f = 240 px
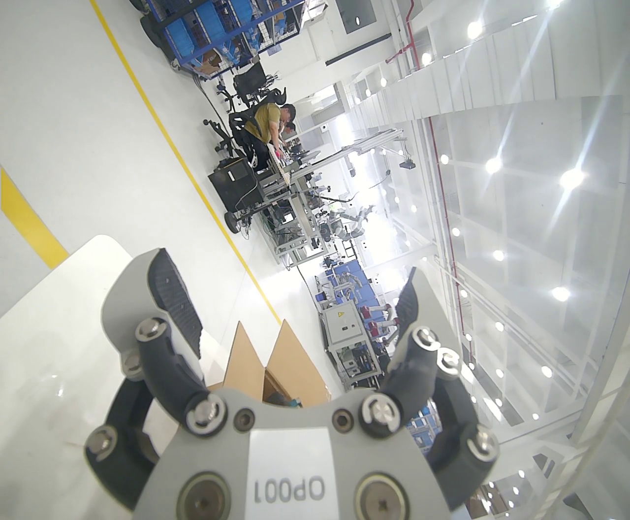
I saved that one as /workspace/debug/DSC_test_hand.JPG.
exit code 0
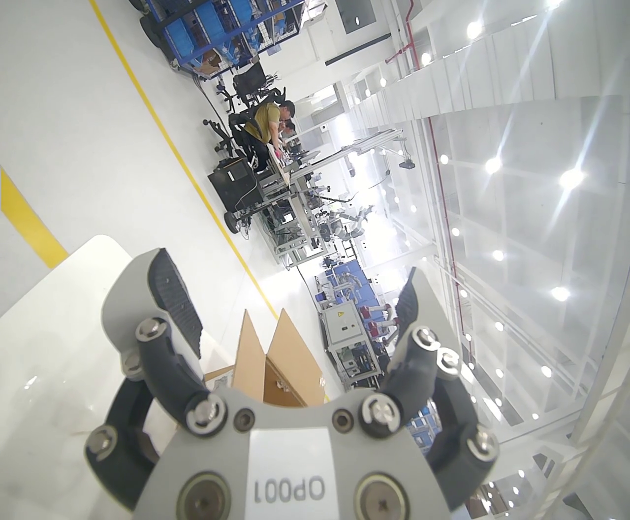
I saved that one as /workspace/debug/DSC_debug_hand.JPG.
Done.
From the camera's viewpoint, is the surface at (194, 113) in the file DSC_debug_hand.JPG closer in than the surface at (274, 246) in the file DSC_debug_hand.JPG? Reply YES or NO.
YES

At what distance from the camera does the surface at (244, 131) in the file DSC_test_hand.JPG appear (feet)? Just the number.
10

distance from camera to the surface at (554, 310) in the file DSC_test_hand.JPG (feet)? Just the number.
12

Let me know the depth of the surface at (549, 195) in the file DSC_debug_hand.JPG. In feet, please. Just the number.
10

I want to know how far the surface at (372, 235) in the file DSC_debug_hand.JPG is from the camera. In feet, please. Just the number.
23

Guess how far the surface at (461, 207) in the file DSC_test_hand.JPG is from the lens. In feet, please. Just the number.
16

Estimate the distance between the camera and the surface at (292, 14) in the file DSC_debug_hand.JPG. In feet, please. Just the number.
9

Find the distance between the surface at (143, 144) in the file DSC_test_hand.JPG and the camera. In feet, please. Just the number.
5

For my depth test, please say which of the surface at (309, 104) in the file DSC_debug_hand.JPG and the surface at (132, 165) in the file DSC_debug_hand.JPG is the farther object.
surface at (309, 104) in the file DSC_debug_hand.JPG

